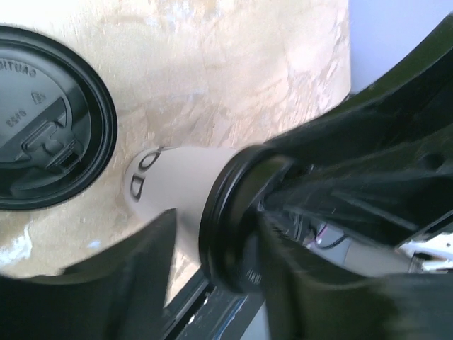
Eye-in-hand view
remaining stroke from the jaw tips to the black lid (metres): 0.048
L/R of the black lid w.r.t. gripper: left
